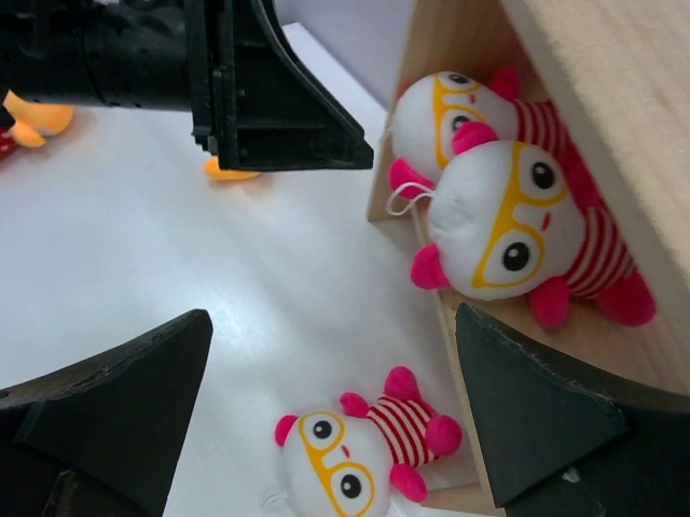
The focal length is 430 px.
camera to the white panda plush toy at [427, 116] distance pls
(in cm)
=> The image puts the white panda plush toy at [427, 116] at a depth of 36.8 cm.
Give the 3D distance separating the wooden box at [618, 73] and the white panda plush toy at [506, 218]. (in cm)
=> A string stretched from the wooden box at [618, 73] to the white panda plush toy at [506, 218] would measure 12.9 cm.
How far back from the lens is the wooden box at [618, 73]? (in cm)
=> From where the picture was taken, the wooden box at [618, 73] is about 18.1 cm away.
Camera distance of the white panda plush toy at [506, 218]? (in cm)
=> The distance from the camera to the white panda plush toy at [506, 218] is 30.0 cm.
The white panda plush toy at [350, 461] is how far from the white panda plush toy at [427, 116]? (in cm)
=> Measured point to point, the white panda plush toy at [427, 116] and the white panda plush toy at [350, 461] are 33.1 cm apart.
